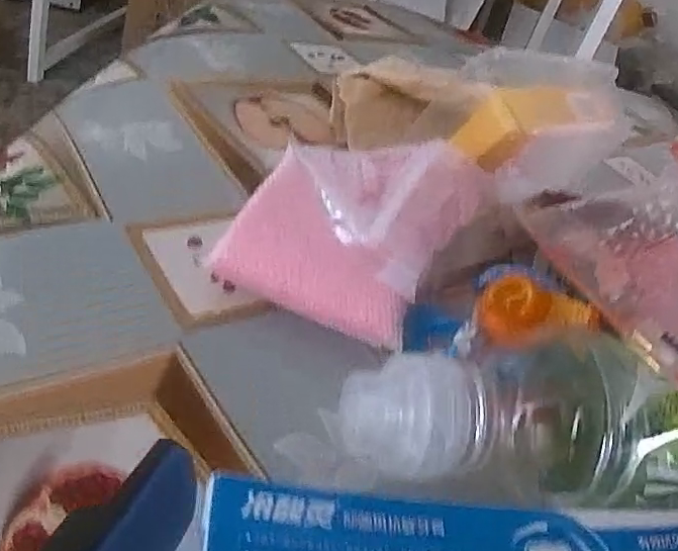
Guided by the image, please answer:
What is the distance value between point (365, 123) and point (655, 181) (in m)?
0.185

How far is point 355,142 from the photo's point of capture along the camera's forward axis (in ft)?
1.257

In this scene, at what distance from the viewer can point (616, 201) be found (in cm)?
26.9

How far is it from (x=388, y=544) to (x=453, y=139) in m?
0.265

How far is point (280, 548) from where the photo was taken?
0.154 metres

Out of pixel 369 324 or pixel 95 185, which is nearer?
pixel 369 324

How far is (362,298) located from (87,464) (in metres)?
0.129

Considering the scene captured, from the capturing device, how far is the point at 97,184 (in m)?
0.301

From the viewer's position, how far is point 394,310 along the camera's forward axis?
10.24 inches

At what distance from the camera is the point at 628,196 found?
10.73 inches

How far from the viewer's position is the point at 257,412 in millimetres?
229

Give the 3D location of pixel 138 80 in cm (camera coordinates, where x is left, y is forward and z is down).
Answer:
(14.0, 39.7, -13.1)

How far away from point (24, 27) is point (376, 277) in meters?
1.712

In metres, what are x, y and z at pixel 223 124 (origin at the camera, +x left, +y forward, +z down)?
(0.075, 0.383, -0.094)

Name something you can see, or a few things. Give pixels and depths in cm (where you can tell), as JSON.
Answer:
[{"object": "clear wrapper", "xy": [513, 126]}, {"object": "orange cap", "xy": [508, 303], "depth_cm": 24.5}]

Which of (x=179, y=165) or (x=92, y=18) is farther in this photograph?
(x=92, y=18)

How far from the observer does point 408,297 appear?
252 millimetres

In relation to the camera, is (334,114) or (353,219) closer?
(353,219)
